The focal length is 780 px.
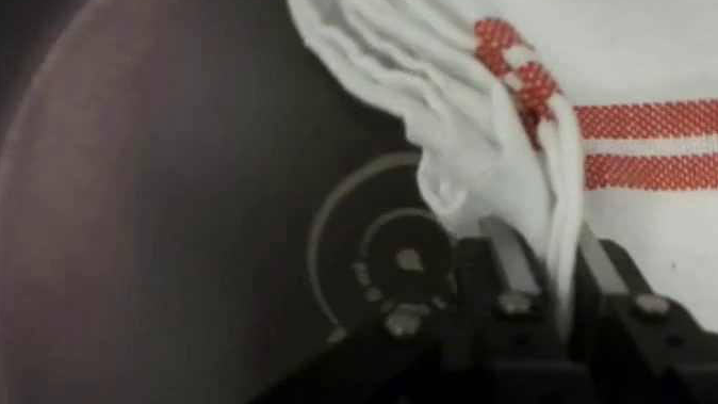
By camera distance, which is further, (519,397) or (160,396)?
(160,396)

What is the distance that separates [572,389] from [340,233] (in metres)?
0.126

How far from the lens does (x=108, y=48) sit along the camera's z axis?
216mm

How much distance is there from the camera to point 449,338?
0.124m

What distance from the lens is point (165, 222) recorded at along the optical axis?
0.219m

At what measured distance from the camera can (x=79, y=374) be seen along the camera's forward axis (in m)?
0.218

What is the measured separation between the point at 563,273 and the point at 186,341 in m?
0.115

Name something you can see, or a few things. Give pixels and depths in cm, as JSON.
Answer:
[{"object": "black pan", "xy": [91, 257], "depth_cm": 21.8}]

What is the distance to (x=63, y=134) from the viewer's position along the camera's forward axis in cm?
21.6

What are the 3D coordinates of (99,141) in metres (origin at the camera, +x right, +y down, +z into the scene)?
(-0.071, -0.017, 0.217)

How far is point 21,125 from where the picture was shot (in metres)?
0.216

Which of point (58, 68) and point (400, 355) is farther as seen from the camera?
point (58, 68)

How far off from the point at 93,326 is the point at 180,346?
0.079 ft

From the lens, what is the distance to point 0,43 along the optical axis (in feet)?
0.684

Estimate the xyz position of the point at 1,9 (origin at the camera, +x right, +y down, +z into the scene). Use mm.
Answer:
(-92, -50, 205)

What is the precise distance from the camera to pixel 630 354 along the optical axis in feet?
0.398

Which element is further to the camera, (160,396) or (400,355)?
(160,396)

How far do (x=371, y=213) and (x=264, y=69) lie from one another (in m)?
0.050
